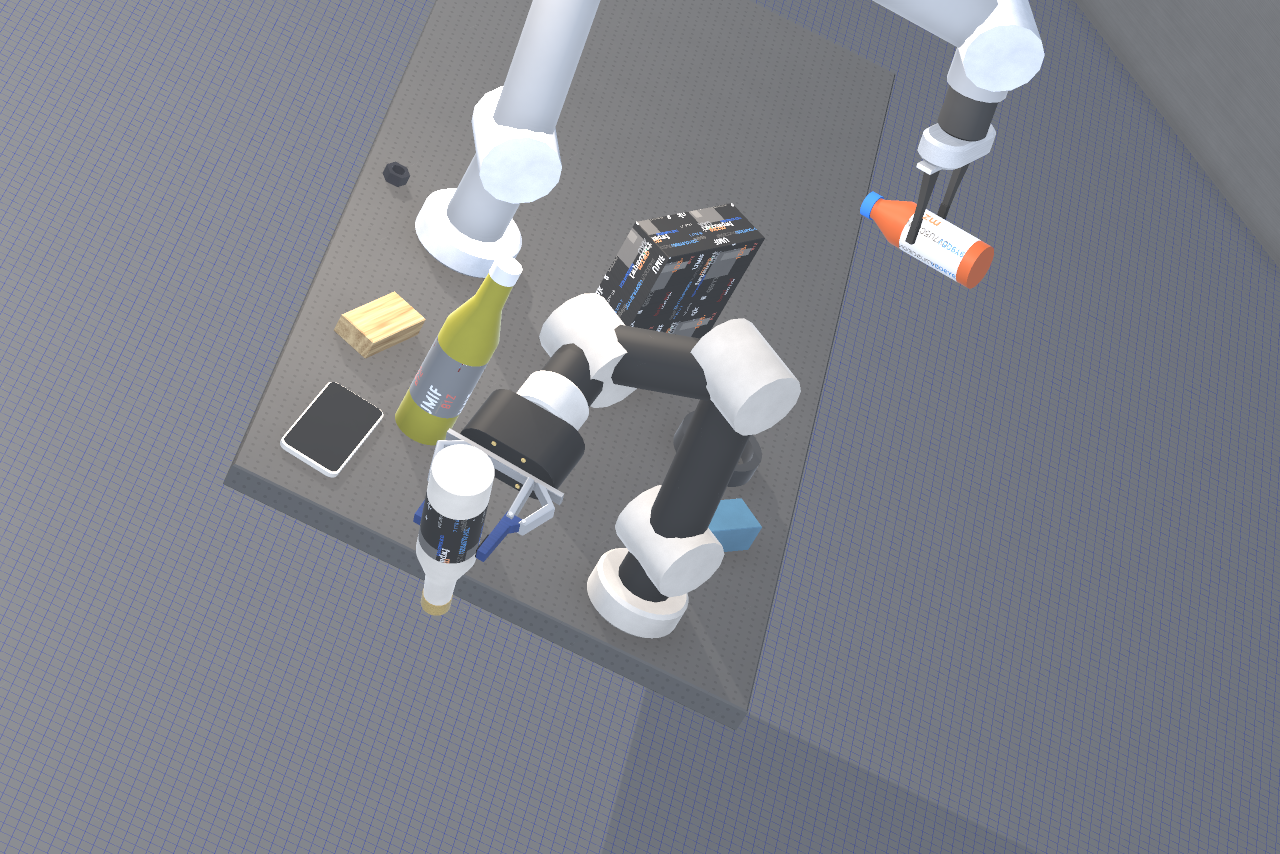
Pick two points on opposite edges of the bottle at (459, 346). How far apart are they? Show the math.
Actual span ≈ 5.9 cm
Edge pixels: (437, 335), (487, 362)
Span in pixels = sqrt((487 - 437)^2 + (362 - 335)^2) = 57 px
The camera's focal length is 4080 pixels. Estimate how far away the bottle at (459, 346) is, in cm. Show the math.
Depth = focal length * actual span / span in pixels = 4080 * 5.9 / 57 = 422.3 cm
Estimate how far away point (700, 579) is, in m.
4.201
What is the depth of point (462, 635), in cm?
531.3
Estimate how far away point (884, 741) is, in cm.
553.8
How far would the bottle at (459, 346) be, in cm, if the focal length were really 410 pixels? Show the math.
Depth = focal length * actual span / span in pixels = 410 * 5.9 / 57 = 42.4 cm
